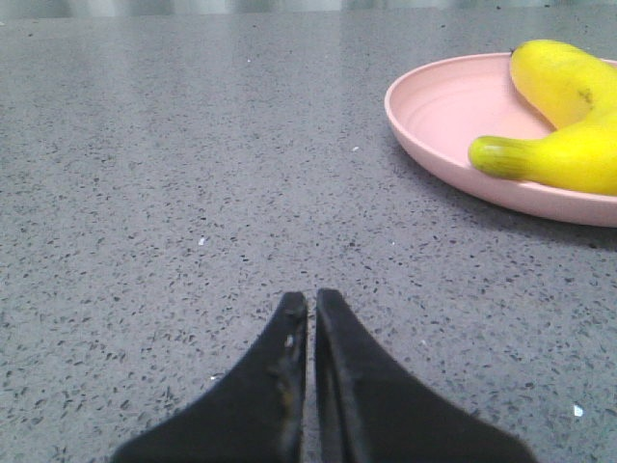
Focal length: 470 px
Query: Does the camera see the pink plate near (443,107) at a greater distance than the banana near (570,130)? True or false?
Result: true
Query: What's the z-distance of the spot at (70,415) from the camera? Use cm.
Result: 14.6cm
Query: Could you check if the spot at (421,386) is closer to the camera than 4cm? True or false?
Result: false
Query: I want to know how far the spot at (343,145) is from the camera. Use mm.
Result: 298mm
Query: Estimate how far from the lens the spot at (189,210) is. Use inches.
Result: 9.4in
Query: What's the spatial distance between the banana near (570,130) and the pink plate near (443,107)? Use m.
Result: 0.124m
